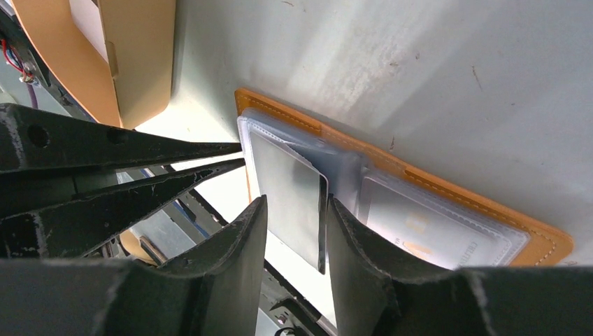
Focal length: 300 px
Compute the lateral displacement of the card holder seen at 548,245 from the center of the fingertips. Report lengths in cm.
9.0 centimetres right
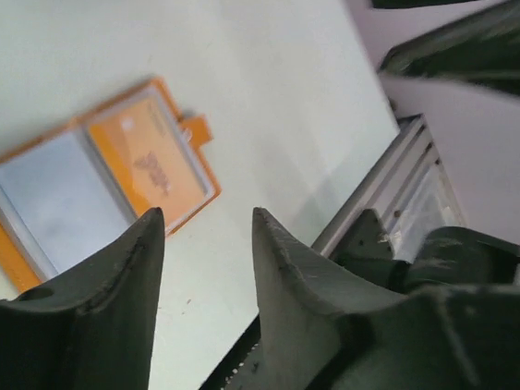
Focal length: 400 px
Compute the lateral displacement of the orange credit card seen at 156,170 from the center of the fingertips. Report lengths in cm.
3.7 centimetres left
